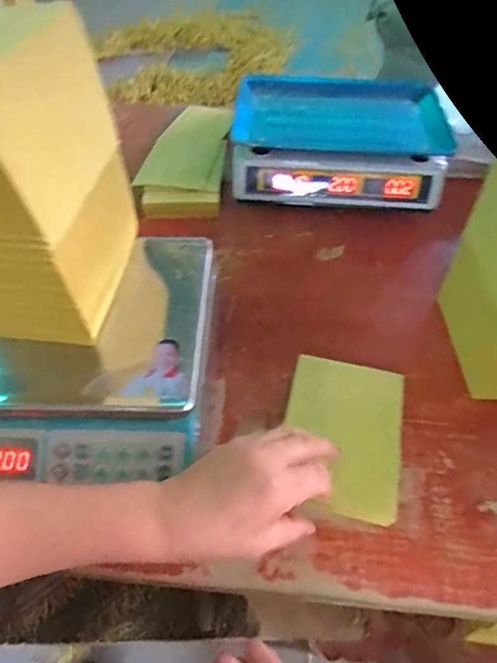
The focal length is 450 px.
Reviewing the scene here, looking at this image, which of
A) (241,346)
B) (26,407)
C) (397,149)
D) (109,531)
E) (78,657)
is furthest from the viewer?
(78,657)

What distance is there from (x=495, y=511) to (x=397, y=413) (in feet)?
0.407

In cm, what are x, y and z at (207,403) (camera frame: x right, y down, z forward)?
(-4.5, 8.0, 50.0)

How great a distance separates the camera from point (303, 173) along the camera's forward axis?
2.224ft

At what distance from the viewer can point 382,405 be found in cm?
45.4

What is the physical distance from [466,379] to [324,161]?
1.220 ft

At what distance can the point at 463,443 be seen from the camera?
0.469 meters

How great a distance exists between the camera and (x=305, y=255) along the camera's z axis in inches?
25.45

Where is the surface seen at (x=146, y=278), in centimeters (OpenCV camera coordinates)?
(-11.6, -6.0, 51.2)

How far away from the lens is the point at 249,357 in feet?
1.781

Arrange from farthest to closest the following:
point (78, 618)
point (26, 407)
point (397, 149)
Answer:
point (78, 618)
point (397, 149)
point (26, 407)

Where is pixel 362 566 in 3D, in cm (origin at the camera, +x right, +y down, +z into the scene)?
(10.0, 20.6, 39.6)

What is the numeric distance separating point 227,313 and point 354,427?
222mm

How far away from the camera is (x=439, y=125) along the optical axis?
69.2cm

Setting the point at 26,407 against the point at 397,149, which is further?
the point at 397,149

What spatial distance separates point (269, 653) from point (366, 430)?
0.697 ft

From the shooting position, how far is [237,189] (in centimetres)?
69.7

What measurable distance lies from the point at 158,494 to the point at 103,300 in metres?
0.203

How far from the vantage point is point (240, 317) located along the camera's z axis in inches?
22.77

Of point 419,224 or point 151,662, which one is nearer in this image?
point 419,224

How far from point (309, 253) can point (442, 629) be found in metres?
0.699

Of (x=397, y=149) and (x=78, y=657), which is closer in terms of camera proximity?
(x=397, y=149)

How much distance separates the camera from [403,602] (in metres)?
0.378
